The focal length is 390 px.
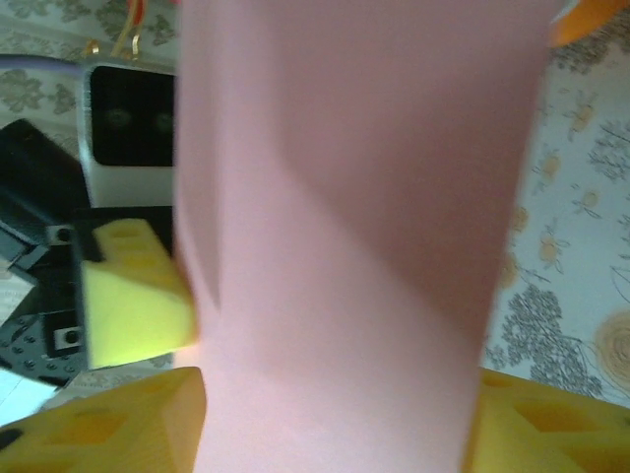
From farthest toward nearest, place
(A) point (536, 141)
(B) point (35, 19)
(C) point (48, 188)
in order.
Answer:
(B) point (35, 19), (A) point (536, 141), (C) point (48, 188)

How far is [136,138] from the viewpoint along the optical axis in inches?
6.35

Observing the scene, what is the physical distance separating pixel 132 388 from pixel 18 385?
268 millimetres

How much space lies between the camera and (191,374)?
8.5 centimetres

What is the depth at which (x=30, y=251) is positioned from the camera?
9.02 inches

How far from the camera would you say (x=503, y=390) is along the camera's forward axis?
0.242 ft

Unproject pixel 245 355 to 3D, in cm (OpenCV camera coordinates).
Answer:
(-1.8, 3.0, 9.7)

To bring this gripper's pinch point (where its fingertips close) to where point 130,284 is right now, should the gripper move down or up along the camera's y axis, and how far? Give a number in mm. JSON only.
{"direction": "up", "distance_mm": 21}

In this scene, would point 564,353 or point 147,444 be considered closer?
point 147,444

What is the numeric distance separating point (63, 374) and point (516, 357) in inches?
12.34

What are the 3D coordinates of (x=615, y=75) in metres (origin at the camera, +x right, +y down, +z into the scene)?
(0.177, -0.096, 0.226)

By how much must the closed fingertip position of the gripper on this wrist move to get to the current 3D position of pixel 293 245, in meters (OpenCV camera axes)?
(-0.006, -0.034, -0.014)

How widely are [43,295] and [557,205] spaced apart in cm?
29.4

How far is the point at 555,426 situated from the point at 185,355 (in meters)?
0.105

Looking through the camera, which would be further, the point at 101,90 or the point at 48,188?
the point at 48,188

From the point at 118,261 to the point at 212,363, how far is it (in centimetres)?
4.6

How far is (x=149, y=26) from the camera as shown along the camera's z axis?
621mm

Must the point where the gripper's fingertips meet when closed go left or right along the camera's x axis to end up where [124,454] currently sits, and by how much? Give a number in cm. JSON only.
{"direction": "left", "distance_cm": 3.0}

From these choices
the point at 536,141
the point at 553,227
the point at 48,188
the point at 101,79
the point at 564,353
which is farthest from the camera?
the point at 536,141

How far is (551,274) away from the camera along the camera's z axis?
0.816 feet

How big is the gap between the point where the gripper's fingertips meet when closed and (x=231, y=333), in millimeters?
27

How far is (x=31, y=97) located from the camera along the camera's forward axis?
60.1cm

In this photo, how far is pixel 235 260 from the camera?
0.304 ft

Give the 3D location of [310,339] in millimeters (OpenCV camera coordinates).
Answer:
(-2, 22, 81)

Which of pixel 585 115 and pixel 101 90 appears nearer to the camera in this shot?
pixel 101 90

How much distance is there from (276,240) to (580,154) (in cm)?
24.3

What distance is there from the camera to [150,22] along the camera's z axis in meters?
0.620
